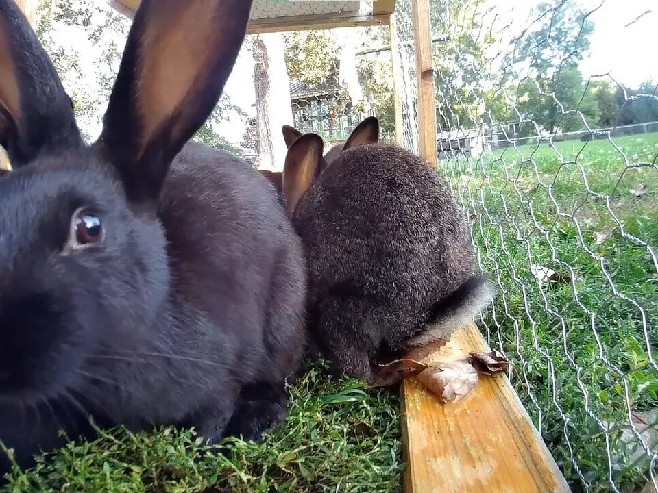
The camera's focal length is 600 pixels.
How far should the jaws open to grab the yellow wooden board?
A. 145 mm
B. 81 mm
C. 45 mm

B.

